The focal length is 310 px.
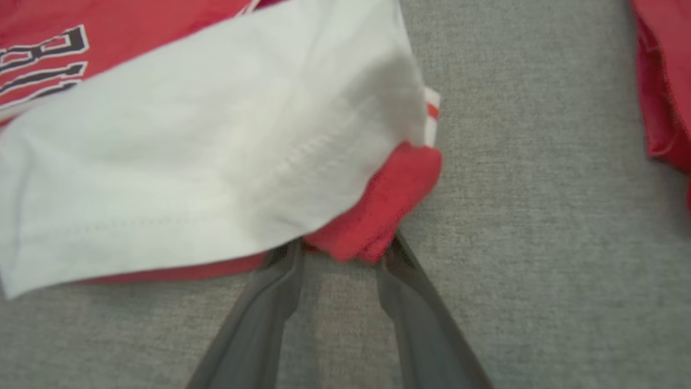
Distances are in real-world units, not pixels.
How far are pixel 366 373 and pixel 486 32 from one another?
137 mm

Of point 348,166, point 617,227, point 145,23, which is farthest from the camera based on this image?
point 145,23

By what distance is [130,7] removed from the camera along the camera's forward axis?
15.9 centimetres

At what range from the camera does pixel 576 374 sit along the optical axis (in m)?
0.080

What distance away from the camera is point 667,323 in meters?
0.083

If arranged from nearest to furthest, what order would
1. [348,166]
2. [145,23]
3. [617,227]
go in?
[348,166]
[617,227]
[145,23]

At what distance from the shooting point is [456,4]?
14.5cm

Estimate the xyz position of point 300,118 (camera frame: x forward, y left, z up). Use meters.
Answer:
(0.071, 0.010, 0.017)

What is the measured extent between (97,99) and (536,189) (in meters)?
0.135

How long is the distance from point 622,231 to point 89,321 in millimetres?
167

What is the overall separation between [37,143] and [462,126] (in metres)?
0.133

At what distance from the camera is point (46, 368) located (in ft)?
0.296

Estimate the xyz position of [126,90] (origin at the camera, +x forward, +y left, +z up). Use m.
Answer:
(0.086, 0.063, 0.030)

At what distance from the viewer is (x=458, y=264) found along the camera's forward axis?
94 mm

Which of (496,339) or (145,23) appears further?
(145,23)

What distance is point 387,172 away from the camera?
0.079 m

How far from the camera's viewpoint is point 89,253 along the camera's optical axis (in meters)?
0.077

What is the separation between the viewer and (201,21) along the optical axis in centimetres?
14.6

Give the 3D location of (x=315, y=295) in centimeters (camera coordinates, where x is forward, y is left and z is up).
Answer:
(9.3, 0.9, -3.0)

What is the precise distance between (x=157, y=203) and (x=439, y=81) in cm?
10.8

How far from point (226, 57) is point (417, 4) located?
0.102 m

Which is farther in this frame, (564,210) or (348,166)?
(564,210)
